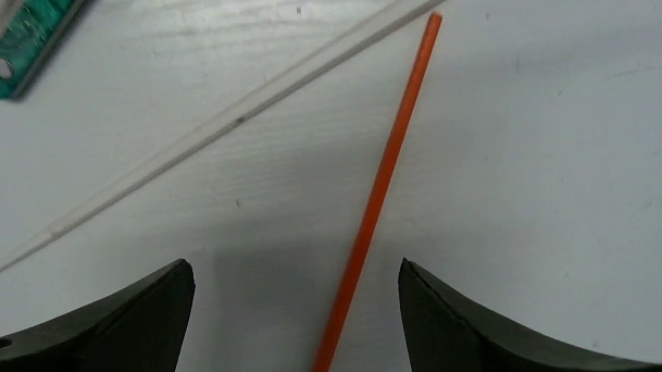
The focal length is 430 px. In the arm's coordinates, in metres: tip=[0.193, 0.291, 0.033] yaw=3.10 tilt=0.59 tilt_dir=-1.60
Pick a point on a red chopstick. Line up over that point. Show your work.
Red chopstick: pixel (367, 224)
Going straight down, the gripper lands at: (299, 249)
Error right in the picture ≈ 0.027 m
Error up in the picture ≈ 0.010 m
Picture right, in the arm's axes = (cos(yaw), sin(yaw)) = (cos(3.10), sin(3.10)) = (-0.999, 0.042)
Picture up, in the arm's axes = (-sin(yaw), cos(yaw)) = (-0.042, -0.999)
Move = error right × picture right + error up × picture up = 0.027 × (-0.999, 0.042) + 0.010 × (-0.042, -0.999) = (-0.027, -0.009) m
Goal = tip + move = (0.193, 0.291) + (-0.027, -0.009) = (0.166, 0.282) m
Distance to move = √((-0.027)² + (-0.009)²) = 0.028 m
Lined up before moving (within 0.02 m)? 0.028 ≥ 0.02, so no
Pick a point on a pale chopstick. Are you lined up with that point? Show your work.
Pale chopstick: pixel (239, 120)
Going straight down, the gripper lands at: (299, 249)
Error right in the picture ≈ -0.021 m
Error up in the picture ≈ 0.050 m
Picture right, in the arm's axes = (cos(yaw), sin(yaw)) = (cos(3.10), sin(3.10)) = (-0.999, 0.042)
Picture up, in the arm's axes = (-sin(yaw), cos(yaw)) = (-0.042, -0.999)
Move = error right × picture right + error up × picture up = -0.021 × (-0.999, 0.042) + 0.050 × (-0.042, -0.999) = (0.019, -0.051) m
Goal = tip + move = (0.193, 0.291) + (0.019, -0.051) = (0.212, 0.240) m
Distance to move = √(0.019² + (-0.051)²) = 0.054 m
Lined up (within 0.02 m)? 0.054 ≥ 0.02, so no
